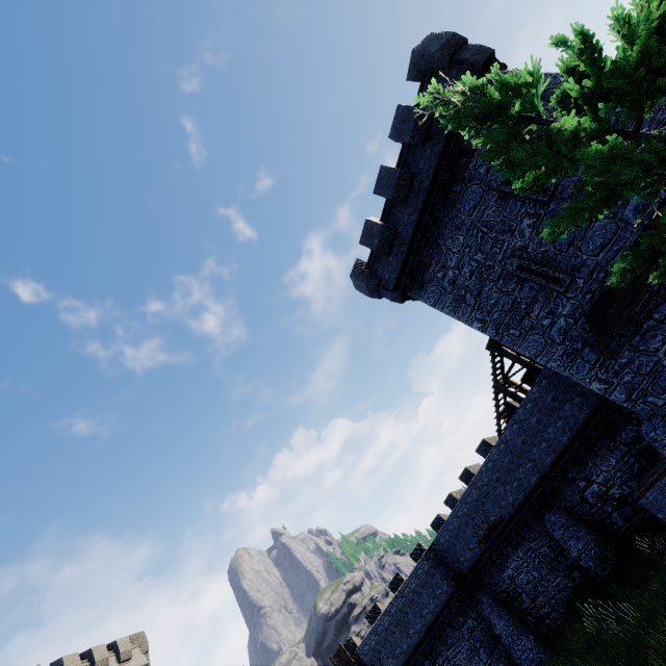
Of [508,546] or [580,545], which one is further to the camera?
[508,546]

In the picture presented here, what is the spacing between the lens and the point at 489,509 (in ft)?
65.1

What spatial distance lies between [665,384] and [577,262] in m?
5.00

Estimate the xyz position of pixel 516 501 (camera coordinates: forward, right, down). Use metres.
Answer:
(18.62, 10.27, 9.40)

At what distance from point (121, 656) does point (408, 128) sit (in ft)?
154

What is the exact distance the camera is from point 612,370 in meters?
12.2

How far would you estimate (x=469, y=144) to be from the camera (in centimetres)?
1416

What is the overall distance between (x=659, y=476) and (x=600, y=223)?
32.6ft

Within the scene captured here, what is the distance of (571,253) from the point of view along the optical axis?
12.4m

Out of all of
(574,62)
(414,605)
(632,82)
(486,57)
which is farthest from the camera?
(414,605)

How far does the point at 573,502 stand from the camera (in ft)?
56.1

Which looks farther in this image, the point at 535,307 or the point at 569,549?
the point at 569,549

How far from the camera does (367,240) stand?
57.2 ft

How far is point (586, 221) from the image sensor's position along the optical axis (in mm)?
5969

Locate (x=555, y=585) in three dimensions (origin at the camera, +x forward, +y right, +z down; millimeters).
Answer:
(18484, 12333, 14008)

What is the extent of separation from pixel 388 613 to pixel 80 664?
85.4ft

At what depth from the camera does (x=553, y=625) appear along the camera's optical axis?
19.0m

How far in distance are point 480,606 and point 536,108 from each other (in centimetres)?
2669

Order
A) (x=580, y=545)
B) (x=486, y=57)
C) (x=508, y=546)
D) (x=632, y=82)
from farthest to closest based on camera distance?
1. (x=508, y=546)
2. (x=580, y=545)
3. (x=486, y=57)
4. (x=632, y=82)

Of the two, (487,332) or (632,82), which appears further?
(487,332)

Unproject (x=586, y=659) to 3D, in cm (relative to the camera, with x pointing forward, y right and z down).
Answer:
(1289, 981, 1263)

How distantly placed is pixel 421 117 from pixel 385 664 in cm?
3133

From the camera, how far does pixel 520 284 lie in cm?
1378
